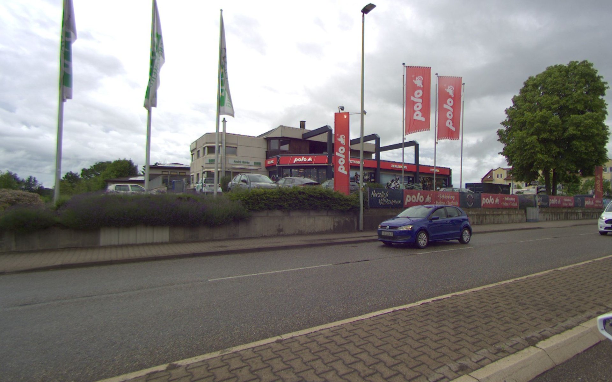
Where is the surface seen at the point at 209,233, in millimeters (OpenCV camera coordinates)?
(-3596, 1403, 11456)

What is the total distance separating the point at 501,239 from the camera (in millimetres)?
12297

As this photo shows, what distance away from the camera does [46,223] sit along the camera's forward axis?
9043mm

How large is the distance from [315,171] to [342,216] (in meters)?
20.6

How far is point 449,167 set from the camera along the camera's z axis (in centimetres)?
4587

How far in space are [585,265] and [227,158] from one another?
111ft

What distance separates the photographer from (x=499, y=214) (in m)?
22.1

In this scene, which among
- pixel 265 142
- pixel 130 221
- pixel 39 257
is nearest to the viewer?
pixel 39 257

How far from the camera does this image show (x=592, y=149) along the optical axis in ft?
120

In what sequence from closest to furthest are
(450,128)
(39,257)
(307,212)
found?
(39,257) < (307,212) < (450,128)

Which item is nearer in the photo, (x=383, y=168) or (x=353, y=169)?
(x=353, y=169)

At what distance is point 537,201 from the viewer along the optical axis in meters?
25.8

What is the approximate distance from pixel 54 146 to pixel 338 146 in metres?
11.3

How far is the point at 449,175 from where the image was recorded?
45833 mm

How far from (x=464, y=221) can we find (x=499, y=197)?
13.5 meters

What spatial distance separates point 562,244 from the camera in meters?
10.8

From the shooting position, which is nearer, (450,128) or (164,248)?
(164,248)

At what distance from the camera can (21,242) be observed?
8729mm

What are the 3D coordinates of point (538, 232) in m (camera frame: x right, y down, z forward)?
(11.28, 1.85, 15.37)

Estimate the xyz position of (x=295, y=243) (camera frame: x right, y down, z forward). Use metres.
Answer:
(-0.45, 1.67, 10.81)

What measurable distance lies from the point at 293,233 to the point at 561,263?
877 centimetres

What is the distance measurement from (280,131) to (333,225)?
2506cm

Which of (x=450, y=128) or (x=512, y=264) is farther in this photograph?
(x=450, y=128)
